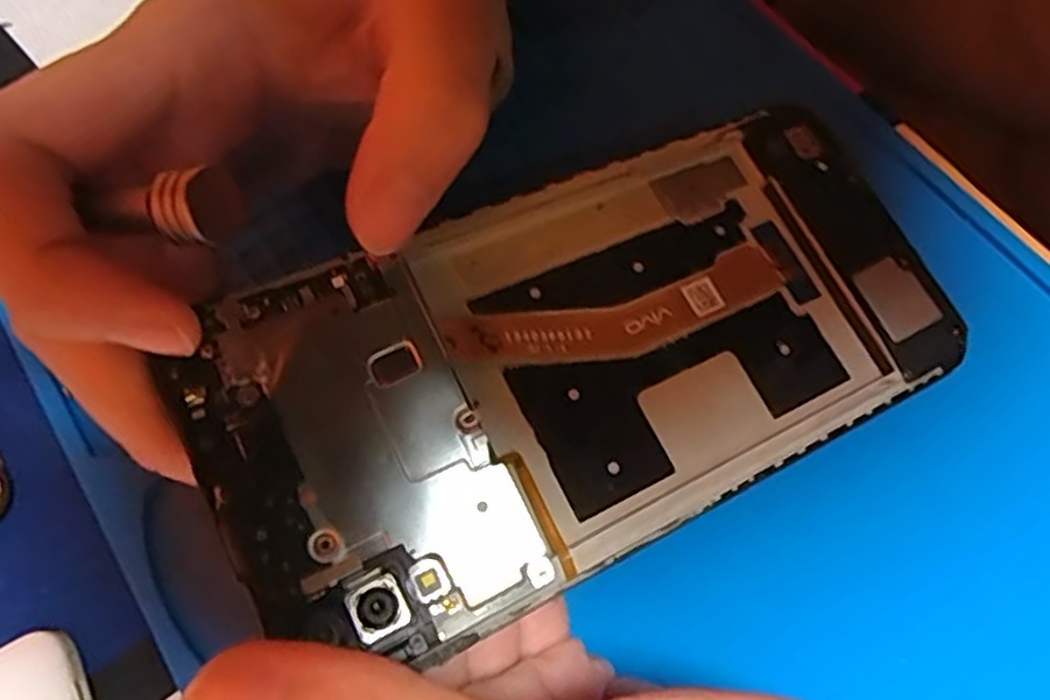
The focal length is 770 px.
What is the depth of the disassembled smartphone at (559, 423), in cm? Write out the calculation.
Opposite edges: (222, 536), (882, 203)
Physical size across the line of sight ≈ 14.1 cm
Size in pixels = √((882 − 222)² + (536 − 203)²) = 739 px
Depth = focal length × physical size ÷ size in pixels = 770 × 14.1 ÷ 739 = 14.7 cm
